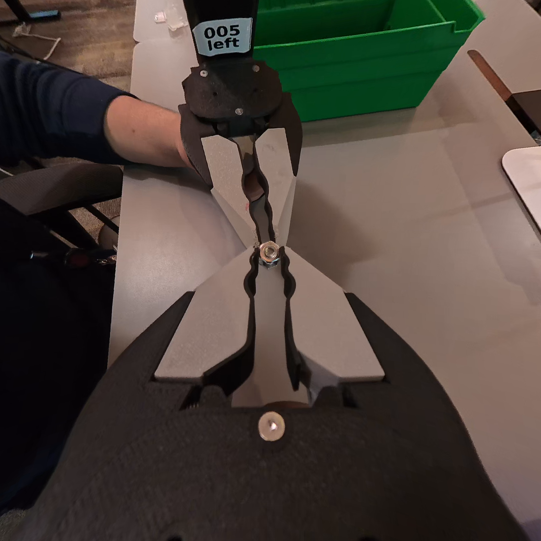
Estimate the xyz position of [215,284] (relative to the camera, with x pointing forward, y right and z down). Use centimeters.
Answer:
(10.0, -2.4, 0.6)

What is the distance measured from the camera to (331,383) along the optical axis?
64mm

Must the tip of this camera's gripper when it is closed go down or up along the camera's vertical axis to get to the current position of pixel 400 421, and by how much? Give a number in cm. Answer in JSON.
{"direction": "down", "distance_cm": 5.0}

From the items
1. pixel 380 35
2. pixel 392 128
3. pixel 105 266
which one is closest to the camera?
pixel 380 35

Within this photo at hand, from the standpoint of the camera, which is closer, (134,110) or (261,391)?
(261,391)

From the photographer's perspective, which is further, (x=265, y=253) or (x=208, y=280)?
(x=265, y=253)

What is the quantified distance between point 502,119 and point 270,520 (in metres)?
0.528

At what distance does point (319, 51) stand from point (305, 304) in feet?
1.004

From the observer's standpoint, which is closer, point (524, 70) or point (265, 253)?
point (265, 253)

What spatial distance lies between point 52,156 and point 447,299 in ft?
1.749

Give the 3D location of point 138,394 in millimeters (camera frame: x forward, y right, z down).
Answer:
(59, -34, 32)

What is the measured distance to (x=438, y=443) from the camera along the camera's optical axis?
0.166 feet

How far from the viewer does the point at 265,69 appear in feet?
0.582

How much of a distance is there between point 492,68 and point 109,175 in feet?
2.201

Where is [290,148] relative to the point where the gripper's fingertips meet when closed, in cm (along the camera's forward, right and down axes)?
(1.9, 1.5, -7.8)

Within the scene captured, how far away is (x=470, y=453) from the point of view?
0.161ft

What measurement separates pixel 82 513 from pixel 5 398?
11.79 inches

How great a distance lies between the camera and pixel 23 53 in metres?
1.389

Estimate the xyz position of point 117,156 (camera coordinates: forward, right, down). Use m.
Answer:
(0.305, -0.206, -0.153)

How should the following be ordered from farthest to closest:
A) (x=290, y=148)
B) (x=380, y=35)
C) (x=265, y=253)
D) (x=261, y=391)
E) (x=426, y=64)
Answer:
(x=426, y=64)
(x=380, y=35)
(x=261, y=391)
(x=290, y=148)
(x=265, y=253)

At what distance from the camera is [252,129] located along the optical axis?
0.597ft

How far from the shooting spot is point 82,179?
39.4 centimetres

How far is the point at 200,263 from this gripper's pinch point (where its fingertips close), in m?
0.143

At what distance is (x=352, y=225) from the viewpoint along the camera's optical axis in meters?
0.281

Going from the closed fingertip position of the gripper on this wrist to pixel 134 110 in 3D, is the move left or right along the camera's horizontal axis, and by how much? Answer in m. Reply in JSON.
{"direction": "left", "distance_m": 0.161}

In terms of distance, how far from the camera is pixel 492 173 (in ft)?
0.994

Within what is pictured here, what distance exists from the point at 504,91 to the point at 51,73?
637 mm
